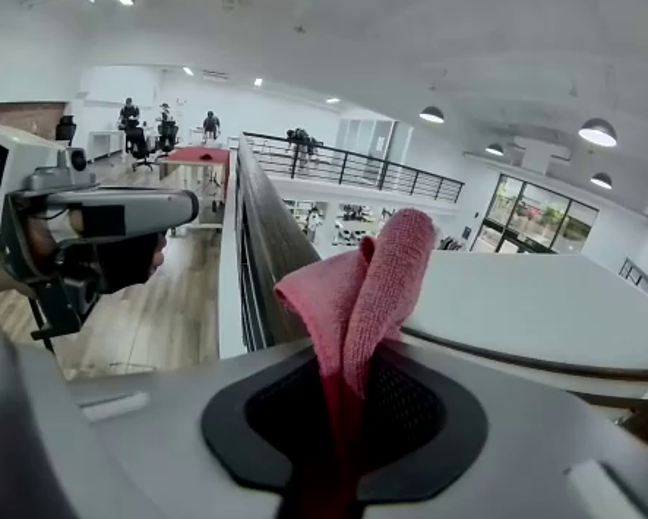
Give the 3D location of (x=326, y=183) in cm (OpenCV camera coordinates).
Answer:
(4.4, -175.8, 491.1)

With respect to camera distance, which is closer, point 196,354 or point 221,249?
point 196,354

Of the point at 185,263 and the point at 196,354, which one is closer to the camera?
the point at 196,354

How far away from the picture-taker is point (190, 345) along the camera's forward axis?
1105 millimetres

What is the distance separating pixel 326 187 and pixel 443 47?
366.4 centimetres

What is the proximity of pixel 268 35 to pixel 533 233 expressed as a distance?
26.426ft

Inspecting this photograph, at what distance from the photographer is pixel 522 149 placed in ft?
11.823

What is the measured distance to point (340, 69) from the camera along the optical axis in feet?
11.391

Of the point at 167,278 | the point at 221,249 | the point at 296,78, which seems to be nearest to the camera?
the point at 167,278

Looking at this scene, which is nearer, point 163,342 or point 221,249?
point 163,342

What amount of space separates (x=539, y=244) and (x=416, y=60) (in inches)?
229.10

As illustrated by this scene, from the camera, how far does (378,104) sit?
13.928ft

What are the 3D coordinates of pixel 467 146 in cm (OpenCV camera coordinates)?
(444.6, -348.3, 544.2)

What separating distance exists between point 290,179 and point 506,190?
6.437m

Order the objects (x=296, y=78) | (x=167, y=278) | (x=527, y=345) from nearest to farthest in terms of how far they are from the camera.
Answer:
(x=527, y=345) < (x=167, y=278) < (x=296, y=78)

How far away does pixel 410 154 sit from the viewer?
528.9 centimetres

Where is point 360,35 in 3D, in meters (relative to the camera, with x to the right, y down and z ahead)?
(0.552, -4.196, 2.886)

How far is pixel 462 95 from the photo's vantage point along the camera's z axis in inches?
140.88

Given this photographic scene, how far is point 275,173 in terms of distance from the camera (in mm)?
4668

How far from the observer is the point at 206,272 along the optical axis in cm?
162.8

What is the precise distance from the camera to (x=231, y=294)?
1.380 m

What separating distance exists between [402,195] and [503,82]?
12.343 ft

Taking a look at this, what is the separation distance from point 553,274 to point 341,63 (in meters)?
4.821
